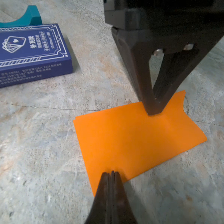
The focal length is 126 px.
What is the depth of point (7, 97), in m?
0.119
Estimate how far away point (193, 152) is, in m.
0.121
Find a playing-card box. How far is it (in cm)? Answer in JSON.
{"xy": [13, 52], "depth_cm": 11.9}
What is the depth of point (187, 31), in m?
0.072
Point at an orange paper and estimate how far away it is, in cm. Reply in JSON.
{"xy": [135, 140], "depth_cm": 11.6}
